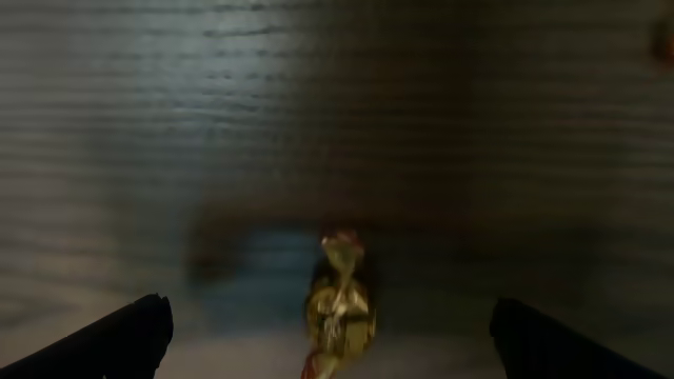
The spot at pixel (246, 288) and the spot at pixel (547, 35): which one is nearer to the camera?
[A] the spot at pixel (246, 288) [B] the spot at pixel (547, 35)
B

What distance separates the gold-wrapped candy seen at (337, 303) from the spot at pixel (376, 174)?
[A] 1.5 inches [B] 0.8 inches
A

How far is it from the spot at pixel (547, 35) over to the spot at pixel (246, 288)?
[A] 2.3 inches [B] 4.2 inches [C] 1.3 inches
B

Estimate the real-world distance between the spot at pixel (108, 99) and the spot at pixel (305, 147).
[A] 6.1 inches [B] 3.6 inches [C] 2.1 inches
C

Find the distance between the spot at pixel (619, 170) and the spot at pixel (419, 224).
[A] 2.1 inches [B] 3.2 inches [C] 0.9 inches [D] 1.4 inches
A

